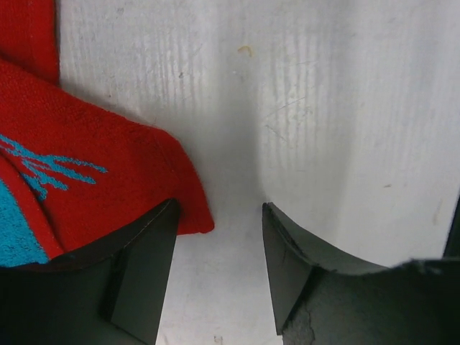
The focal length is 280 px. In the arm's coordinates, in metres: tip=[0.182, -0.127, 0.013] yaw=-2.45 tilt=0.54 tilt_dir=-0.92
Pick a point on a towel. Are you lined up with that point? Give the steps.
Towel: at (93, 180)
Where the gripper would land: (219, 205)
Gap right in the picture ≈ -0.063 m
Gap up in the picture ≈ 0.017 m
Picture right, in the arm's axes = (cos(yaw), sin(yaw)) = (cos(-2.45), sin(-2.45)) = (-0.770, -0.638)
Picture up, in the arm's axes = (-sin(yaw), cos(yaw)) = (0.638, -0.770)
Move = gap right × picture right + gap up × picture up = -0.063 × (-0.770, -0.638) + 0.017 × (0.638, -0.770) = (0.059, 0.027) m
Target = tip + move = (0.182, -0.127) + (0.059, 0.027) = (0.241, -0.100) m
Distance to move = √(0.059² + 0.027²) = 0.065 m
Lined up (within 0.02 m)? 0.065 ≥ 0.02, so no
